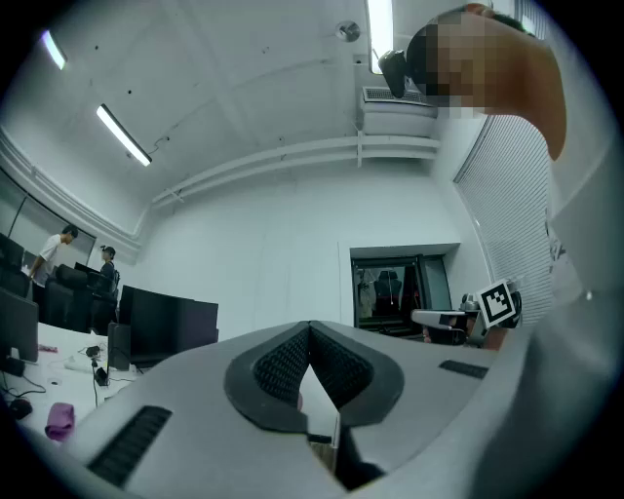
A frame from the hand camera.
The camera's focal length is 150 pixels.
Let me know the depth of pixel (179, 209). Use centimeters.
238.0cm.
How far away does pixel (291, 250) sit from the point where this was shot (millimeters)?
1453mm.
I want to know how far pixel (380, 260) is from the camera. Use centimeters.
146.2cm.
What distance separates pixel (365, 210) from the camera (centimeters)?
149.1cm.
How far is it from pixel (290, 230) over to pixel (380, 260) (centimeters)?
101.6cm.
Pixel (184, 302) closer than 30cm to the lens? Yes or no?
No.
